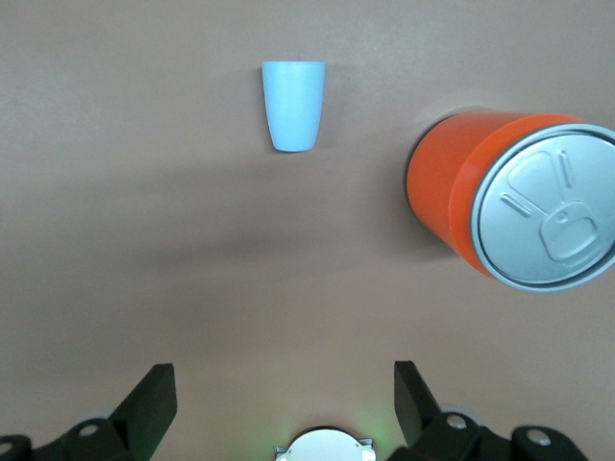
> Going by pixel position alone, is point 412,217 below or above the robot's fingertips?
above
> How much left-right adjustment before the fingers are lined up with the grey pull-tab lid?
right by 23 cm
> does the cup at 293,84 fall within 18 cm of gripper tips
no
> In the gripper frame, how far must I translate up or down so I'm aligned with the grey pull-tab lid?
up by 6 cm
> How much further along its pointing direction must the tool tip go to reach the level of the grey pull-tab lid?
about 19 cm
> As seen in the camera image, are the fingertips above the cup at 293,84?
no
